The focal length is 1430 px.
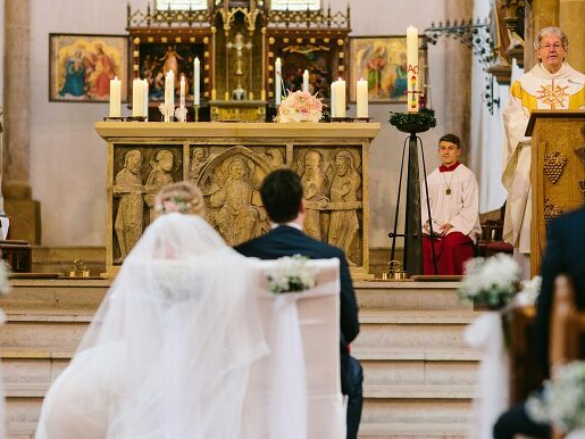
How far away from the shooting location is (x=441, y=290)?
9649 millimetres

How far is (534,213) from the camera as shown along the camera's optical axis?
8613mm

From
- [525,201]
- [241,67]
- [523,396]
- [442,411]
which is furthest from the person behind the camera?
[241,67]

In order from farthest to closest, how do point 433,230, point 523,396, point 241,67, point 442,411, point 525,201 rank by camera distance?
point 241,67 > point 433,230 > point 525,201 > point 442,411 > point 523,396

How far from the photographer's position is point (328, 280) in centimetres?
589

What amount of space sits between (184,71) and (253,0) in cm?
125

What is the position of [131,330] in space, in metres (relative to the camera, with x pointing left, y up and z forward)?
(0.66, -0.45, 5.80)

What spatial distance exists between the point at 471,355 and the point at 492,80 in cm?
930

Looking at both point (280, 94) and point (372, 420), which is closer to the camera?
point (372, 420)

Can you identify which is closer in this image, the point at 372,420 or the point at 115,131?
the point at 372,420

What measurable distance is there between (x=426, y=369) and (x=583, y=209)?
375 cm

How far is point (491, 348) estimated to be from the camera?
16.2 feet

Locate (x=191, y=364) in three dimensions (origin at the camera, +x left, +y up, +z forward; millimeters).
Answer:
(407, -583, 5749)

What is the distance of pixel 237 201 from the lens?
10.8m

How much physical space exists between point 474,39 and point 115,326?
13.5 metres

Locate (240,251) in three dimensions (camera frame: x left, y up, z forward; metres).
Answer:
(0.23, -0.14, 6.25)

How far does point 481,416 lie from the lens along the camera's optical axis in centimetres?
512

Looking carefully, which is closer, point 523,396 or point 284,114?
point 523,396

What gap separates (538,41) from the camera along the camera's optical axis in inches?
413

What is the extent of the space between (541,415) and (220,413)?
2012 millimetres

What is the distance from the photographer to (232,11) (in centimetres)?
1744

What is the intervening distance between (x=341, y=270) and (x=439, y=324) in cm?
276

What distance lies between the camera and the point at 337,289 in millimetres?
5930
